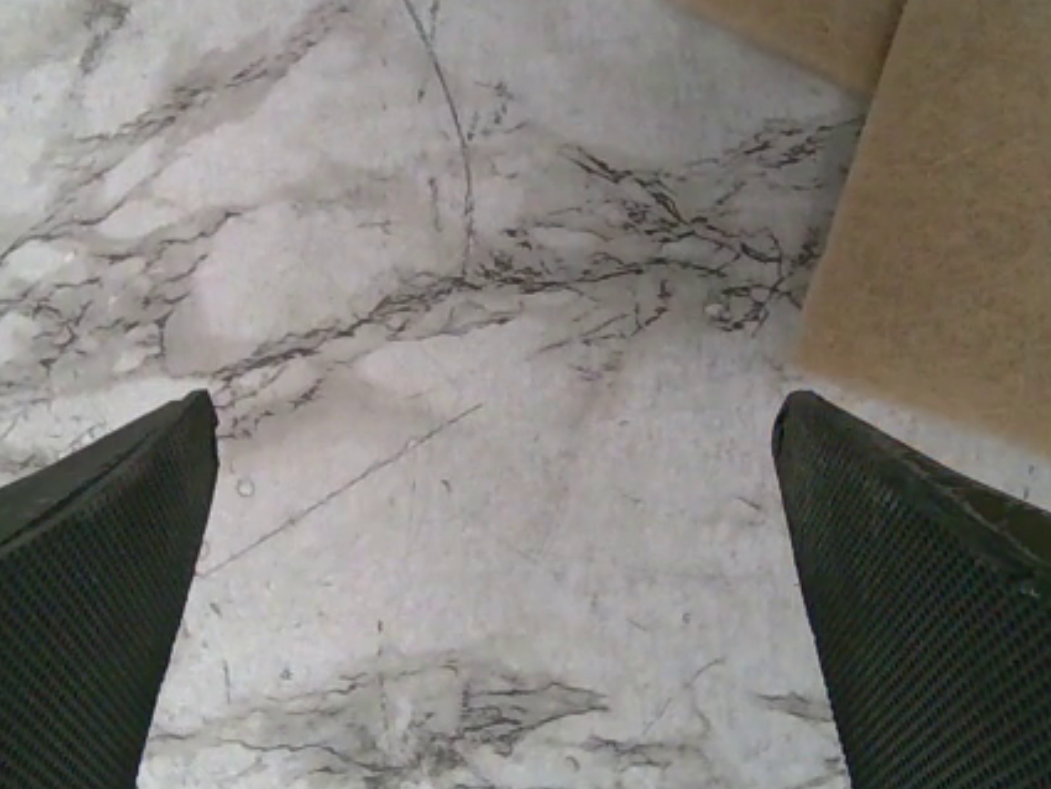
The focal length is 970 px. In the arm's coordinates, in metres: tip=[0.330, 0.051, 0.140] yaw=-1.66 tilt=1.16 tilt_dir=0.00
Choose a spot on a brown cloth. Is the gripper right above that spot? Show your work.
Brown cloth: pixel (1039, 265)
Where the gripper would land: (584, 494)
Gap right in the image ≈ 0.118 m
Gap up in the image ≈ 0.053 m
Image right, in the arm's axes = (cos(yaw), sin(yaw)) = (cos(-1.66), sin(-1.66)) = (-0.089, -0.996)
Image up, in the arm's axes = (-sin(yaw), cos(yaw)) = (0.996, -0.089)
Move = gap right · image right + gap up · image up = 0.118 · (-0.089, -0.996) + 0.053 · (0.996, -0.089) = (0.042, -0.122) m
New position = tip + move = (0.330, 0.051) + (0.042, -0.122) = (0.372, -0.071) m
Distance to move = √(0.042² + (-0.122)²) = 0.129 m
Lined up (within 0.02 m)? 0.129 ≥ 0.02, so no
